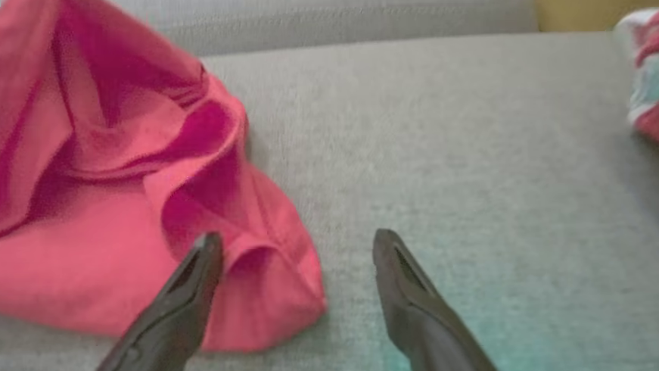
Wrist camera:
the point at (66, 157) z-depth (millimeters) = 130
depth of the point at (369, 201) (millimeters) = 135
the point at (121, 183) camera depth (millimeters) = 131
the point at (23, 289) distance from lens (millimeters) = 94
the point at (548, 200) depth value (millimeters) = 137
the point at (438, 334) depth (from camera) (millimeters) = 76
